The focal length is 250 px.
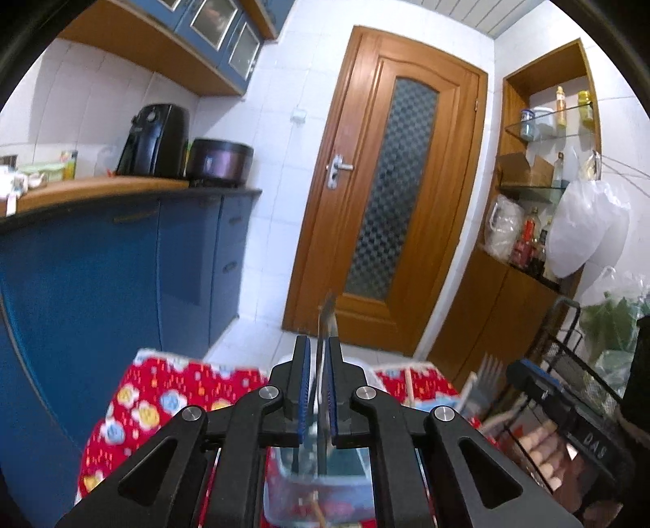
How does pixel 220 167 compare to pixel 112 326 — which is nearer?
pixel 112 326

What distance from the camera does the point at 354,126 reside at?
1109mm

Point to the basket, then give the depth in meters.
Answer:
[321,479], 0.118 meters

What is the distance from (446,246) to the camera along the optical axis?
4.208 ft

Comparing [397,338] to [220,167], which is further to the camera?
[397,338]

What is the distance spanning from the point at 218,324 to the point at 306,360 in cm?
124.9

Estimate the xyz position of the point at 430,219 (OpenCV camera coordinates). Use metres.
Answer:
(0.601, -0.318, 1.246)

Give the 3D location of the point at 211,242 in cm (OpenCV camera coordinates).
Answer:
(-42.9, -14.2, 92.5)

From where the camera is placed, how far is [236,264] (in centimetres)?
128.5

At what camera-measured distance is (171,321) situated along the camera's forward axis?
0.731 m

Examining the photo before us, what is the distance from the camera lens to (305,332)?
149.7 centimetres

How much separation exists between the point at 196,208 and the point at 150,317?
37.2 centimetres

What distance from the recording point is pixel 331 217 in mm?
1273

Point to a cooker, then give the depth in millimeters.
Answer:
[219,163], 944 millimeters

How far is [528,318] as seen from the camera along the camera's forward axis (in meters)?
0.661

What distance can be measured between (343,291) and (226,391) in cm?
113.4

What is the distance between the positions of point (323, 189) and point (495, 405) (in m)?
1.167

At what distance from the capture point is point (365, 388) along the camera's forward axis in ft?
0.263

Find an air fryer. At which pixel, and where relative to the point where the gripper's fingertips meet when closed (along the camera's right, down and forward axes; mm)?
(157, 138), offset (-534, -493, 469)

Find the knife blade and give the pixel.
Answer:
(327, 317)

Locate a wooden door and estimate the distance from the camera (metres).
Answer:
[390, 195], 1.229 metres

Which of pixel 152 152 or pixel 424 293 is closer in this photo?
pixel 152 152
